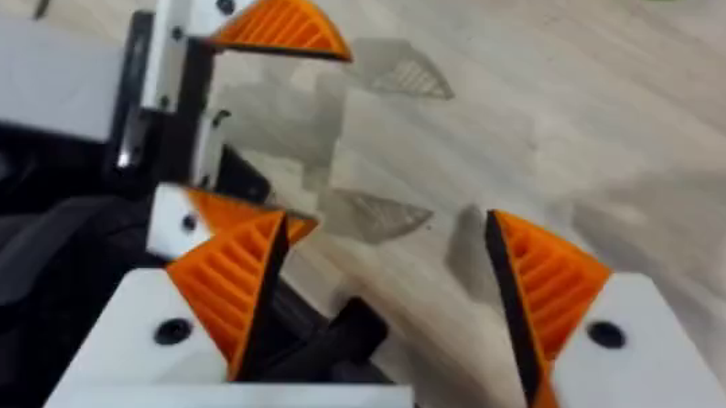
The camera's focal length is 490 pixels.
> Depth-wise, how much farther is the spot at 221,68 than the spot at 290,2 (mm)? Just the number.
235
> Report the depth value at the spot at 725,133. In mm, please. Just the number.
319
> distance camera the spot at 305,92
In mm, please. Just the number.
457
